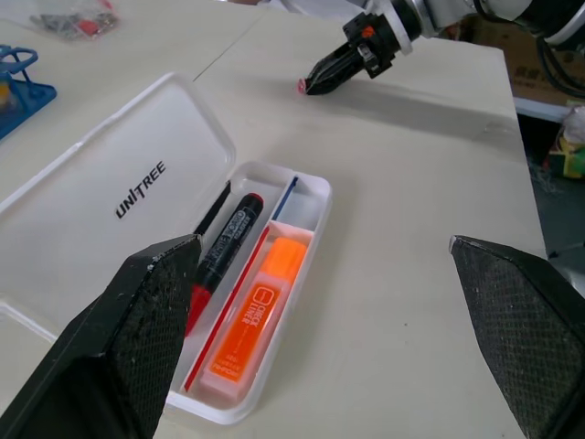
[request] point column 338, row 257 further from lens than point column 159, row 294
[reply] Yes.
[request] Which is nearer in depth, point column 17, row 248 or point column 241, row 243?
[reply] Point column 17, row 248 is nearer the lens.
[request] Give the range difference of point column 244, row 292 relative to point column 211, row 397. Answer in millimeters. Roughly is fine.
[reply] Depth difference is 45 millimetres.
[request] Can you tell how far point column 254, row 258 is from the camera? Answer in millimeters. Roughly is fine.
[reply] Somewhere near 263 millimetres.
